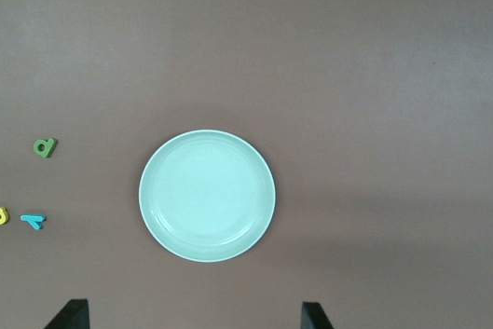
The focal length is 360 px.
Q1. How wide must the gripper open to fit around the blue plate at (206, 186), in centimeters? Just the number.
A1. 19.6

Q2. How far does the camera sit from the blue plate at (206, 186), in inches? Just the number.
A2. 21.3

